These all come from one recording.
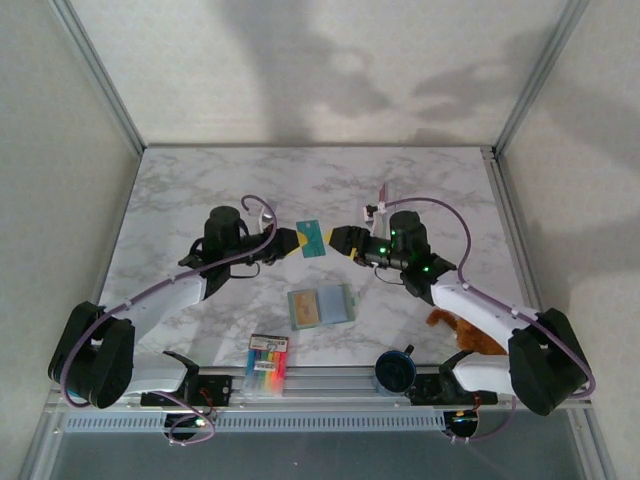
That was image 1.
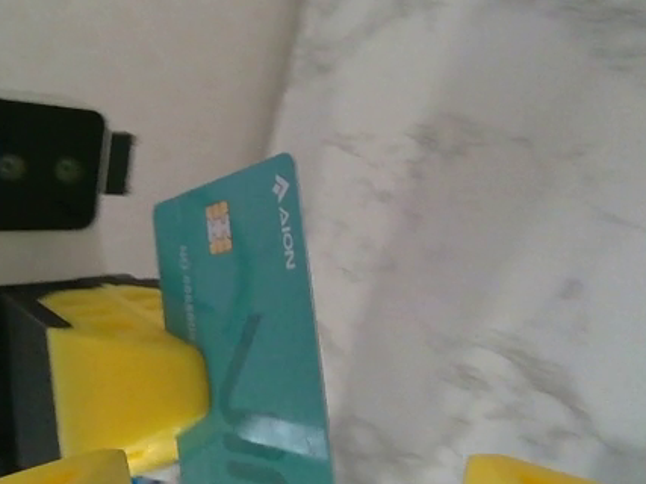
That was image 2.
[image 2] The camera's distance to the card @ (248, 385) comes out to one hundred twenty-two millimetres.
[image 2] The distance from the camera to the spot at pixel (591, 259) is two hundred ninety-three millimetres.
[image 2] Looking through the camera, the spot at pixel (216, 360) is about one hundred thirty millimetres away.
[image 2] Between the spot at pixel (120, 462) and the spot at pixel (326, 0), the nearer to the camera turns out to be the spot at pixel (120, 462).
